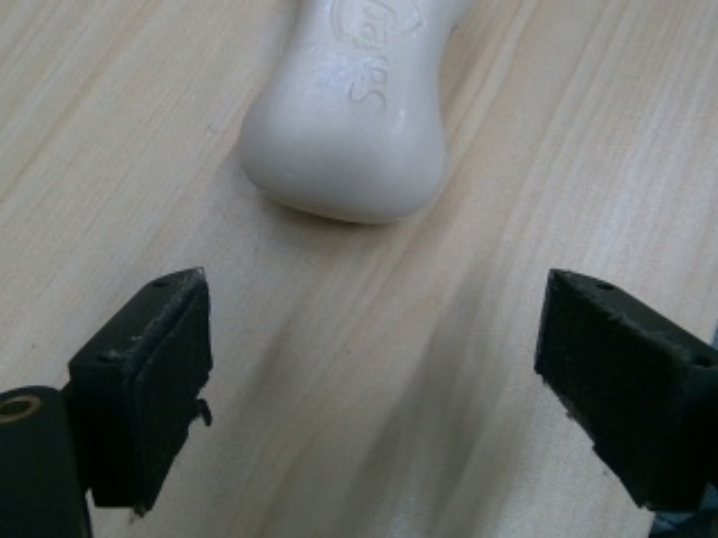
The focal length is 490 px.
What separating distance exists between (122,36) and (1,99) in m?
0.042

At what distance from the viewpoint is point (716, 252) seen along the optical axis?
0.450 ft

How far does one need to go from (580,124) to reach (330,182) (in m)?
0.081

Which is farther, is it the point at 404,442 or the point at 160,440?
the point at 404,442

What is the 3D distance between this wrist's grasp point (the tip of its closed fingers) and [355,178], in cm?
2.8

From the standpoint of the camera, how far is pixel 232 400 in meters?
0.123

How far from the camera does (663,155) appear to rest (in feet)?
0.473

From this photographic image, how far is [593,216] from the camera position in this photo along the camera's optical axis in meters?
0.139

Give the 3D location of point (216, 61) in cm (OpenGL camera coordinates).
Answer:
(-4.4, 6.5, -14.8)

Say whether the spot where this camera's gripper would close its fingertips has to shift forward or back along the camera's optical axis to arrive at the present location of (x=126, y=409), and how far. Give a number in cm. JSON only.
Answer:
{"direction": "back", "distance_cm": 4.9}

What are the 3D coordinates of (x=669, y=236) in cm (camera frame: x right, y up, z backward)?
(8.5, 0.9, -13.8)

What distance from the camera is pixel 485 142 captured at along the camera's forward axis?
0.471 ft

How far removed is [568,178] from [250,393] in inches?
4.19

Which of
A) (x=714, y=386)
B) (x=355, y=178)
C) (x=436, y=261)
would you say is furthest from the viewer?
(x=436, y=261)

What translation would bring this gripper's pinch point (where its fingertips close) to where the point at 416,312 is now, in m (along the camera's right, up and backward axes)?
(0.011, -0.005, -0.017)

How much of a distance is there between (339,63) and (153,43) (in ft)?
0.241

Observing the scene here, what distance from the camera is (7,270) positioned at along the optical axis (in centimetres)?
12.9

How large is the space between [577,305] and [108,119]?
0.448 ft

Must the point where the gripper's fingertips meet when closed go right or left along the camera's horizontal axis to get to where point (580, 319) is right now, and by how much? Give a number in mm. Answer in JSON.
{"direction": "right", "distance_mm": 35}

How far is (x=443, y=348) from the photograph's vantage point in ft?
0.420

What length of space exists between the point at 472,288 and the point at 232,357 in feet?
0.218

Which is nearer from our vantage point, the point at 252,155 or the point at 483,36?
the point at 252,155

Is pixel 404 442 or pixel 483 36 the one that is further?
pixel 483 36

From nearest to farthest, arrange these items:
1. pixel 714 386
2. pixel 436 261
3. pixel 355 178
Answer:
1. pixel 714 386
2. pixel 355 178
3. pixel 436 261

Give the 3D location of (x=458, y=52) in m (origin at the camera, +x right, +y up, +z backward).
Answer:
(0.031, 0.067, -0.151)

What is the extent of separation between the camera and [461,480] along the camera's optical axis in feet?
0.394

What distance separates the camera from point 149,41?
0.149 meters
